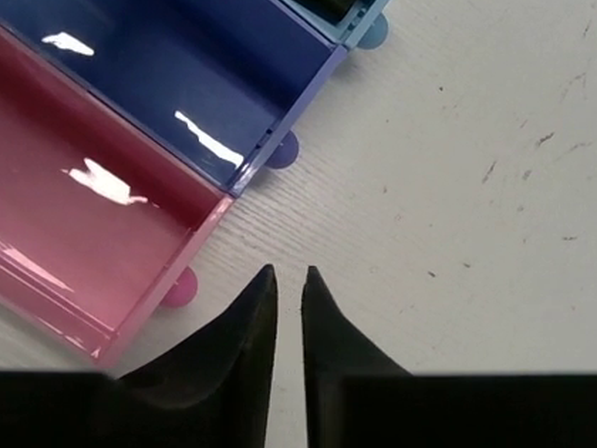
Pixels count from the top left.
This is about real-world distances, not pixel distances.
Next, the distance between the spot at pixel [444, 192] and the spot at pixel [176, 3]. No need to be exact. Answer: around 17 centimeters
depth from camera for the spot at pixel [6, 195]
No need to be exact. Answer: around 25 centimeters
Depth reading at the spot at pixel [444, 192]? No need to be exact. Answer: around 30 centimeters
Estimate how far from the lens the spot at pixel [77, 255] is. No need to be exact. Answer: around 25 centimeters
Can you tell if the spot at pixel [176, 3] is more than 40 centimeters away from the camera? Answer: no
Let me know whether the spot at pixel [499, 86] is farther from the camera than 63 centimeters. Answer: no
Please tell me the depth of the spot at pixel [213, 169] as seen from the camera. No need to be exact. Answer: around 27 centimeters
